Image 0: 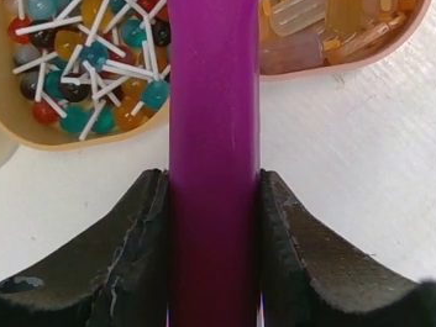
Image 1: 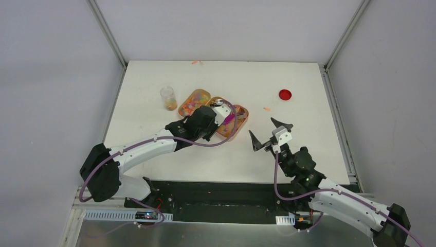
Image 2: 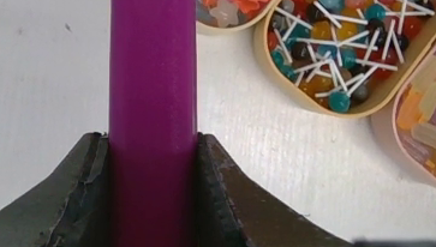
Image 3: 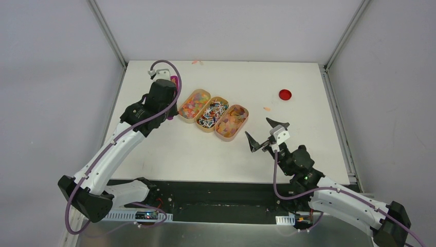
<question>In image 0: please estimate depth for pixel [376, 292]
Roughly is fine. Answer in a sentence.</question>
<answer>The camera sees pixel [376, 292] at a depth of 70 mm.</answer>
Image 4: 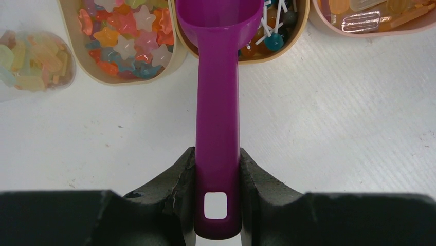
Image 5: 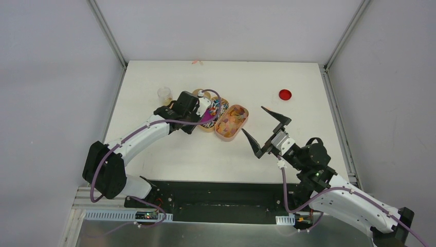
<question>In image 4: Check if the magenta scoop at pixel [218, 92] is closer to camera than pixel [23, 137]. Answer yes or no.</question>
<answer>yes</answer>
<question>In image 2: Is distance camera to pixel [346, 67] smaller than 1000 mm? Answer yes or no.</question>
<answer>yes</answer>
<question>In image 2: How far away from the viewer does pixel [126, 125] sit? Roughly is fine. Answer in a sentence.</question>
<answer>The z-distance from the camera to pixel [126, 125] is 129 mm.</answer>
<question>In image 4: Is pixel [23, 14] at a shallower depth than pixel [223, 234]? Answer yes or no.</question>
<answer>no</answer>
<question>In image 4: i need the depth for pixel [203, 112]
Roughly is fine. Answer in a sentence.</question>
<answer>The image puts pixel [203, 112] at a depth of 115 mm.</answer>
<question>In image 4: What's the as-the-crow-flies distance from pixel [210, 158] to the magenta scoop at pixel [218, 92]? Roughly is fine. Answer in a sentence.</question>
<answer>The Euclidean distance from pixel [210, 158] to the magenta scoop at pixel [218, 92] measures 35 mm.</answer>
